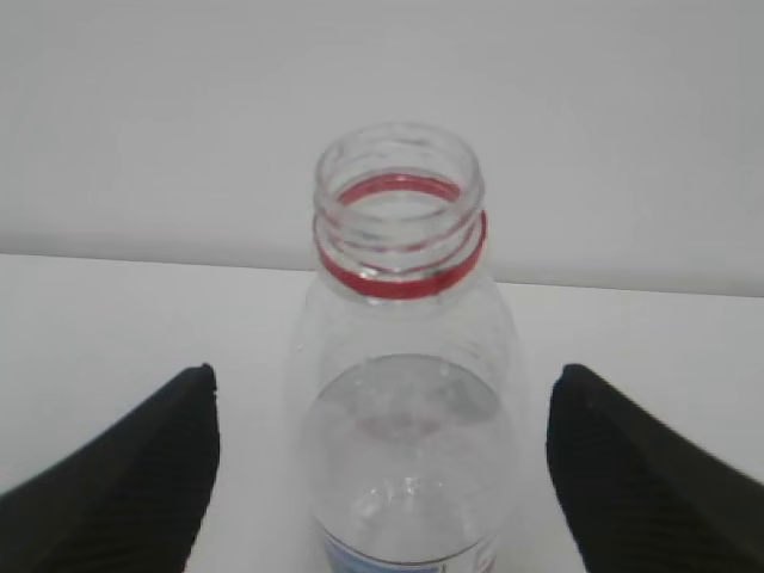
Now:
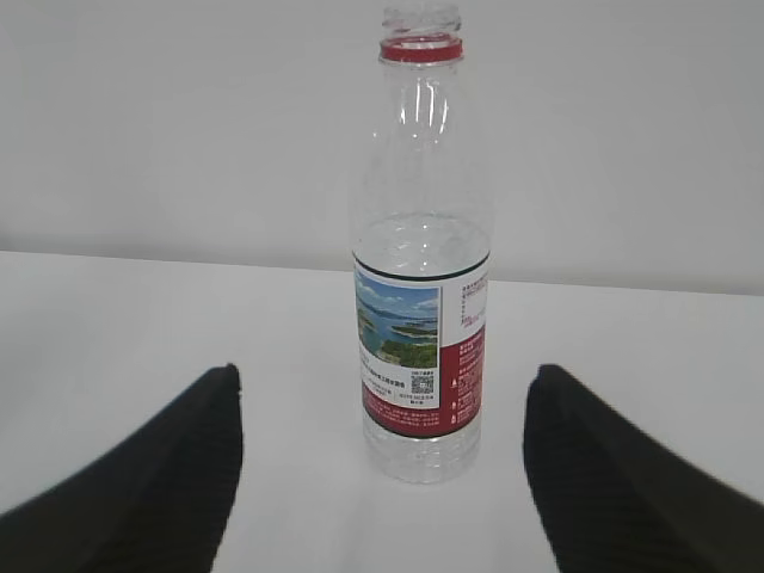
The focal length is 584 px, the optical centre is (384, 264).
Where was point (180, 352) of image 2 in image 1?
[98, 417]
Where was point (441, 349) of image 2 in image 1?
out of view
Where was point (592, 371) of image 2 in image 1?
hidden
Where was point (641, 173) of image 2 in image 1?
[709, 156]
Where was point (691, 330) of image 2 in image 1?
[749, 367]
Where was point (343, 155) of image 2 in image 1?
[295, 126]
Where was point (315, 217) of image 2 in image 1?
[266, 199]
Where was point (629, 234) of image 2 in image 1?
[678, 225]
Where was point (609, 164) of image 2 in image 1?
[667, 144]
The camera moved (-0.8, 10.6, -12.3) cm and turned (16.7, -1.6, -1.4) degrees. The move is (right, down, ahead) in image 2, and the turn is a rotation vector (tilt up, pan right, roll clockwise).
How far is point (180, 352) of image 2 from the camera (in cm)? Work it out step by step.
Match in image 1: (98, 417)
Lens distortion: small
Without the rotation = (98, 417) rotated by (-16.7, 1.6, 1.4) degrees = (76, 608)
Disparity in y = 608 - 352 = 256 px
Pixels from centre = 608 - 264 = 344 px
Depth = (focal length * move down - pixels from centre * move ahead) / disparity = (584 * 10.6 - 344 * (-12.3)) / 256 = (6190.4 - (-4231.2)) / 256 = 10421.6 / 256 = 40.7 cm
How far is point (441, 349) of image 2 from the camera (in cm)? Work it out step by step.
Match in image 1: out of view, so can't triangulate
Depth by eye: about 25.8 cm
